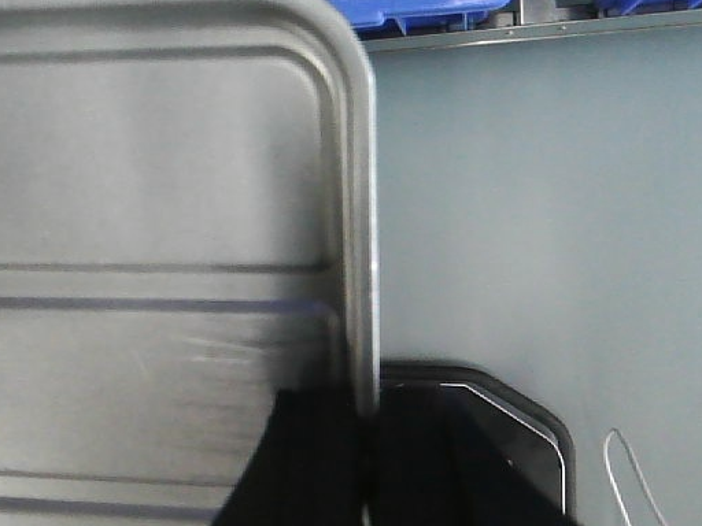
If you measured straight from pixel (x=252, y=271) to pixel (x=103, y=359) with a ruler, what would you get? Answer in mm. Just the number.
Answer: 36
If you measured straight from pixel (x=614, y=181) to pixel (x=701, y=49) with a ruler, what would you get? Answer in mm. Just the number.
Answer: 231
If you measured straight from pixel (x=624, y=378) to pixel (x=368, y=125) with a ruler, what would you get? Answer in mm. Just the number.
Answer: 884
Next: pixel (x=624, y=378) or pixel (x=103, y=359), which is closer to the camera?
Answer: pixel (x=103, y=359)
Pixel (x=614, y=181) or pixel (x=368, y=125): which one is nearer the camera?
Answer: pixel (x=368, y=125)
What's the range from the camera to pixel (x=443, y=345)? Answer in mm. Just the number.
Answer: 948
What's the camera's distance to pixel (x=252, y=271)? Answer in mm. Just the number.
Answer: 122
what is distance of pixel (x=701, y=49) to the camera
Answer in mm. Just the number.
Answer: 946
